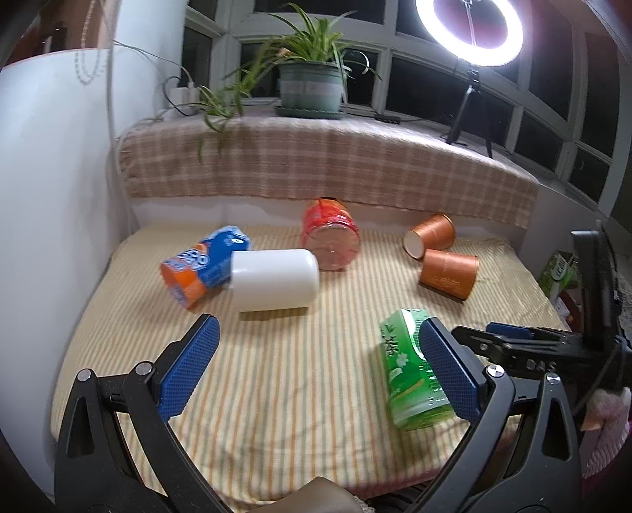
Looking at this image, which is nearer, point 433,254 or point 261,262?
point 261,262

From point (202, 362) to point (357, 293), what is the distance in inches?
10.66

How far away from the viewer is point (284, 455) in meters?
0.157

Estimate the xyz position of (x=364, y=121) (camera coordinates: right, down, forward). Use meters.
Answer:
(0.107, -0.285, 0.478)

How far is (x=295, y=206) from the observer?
0.429m

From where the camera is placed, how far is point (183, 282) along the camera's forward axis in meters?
0.247

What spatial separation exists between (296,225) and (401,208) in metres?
0.203

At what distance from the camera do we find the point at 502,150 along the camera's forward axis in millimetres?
1058

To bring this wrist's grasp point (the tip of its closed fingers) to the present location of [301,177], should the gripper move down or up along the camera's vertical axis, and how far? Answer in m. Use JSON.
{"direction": "up", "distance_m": 0.158}

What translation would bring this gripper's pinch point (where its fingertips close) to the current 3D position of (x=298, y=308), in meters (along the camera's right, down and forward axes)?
(-0.023, 0.039, 0.174)

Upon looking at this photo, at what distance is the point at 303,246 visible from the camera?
34.3 cm

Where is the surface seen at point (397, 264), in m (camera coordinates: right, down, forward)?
(0.139, 0.023, 0.399)

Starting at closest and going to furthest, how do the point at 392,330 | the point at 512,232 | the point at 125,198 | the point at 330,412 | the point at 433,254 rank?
the point at 330,412 < the point at 392,330 < the point at 433,254 < the point at 125,198 < the point at 512,232

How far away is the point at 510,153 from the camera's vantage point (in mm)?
1052

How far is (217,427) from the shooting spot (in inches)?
6.65

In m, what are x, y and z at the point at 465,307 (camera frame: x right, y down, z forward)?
(0.235, 0.090, 0.323)

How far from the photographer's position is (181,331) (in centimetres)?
25.1

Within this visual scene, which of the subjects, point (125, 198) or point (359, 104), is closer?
point (125, 198)

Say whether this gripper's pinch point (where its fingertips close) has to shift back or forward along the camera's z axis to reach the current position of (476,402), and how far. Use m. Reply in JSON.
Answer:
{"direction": "back", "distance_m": 0.076}

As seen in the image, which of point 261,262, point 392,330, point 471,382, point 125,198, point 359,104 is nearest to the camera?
point 471,382

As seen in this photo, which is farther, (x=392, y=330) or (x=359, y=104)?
(x=359, y=104)

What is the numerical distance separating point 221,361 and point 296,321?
0.102m

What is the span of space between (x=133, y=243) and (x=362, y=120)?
0.551 metres

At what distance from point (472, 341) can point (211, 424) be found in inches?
9.45

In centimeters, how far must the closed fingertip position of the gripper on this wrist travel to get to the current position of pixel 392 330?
13.9

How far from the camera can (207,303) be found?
29.2 cm

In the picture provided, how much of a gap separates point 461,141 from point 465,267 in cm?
40.2
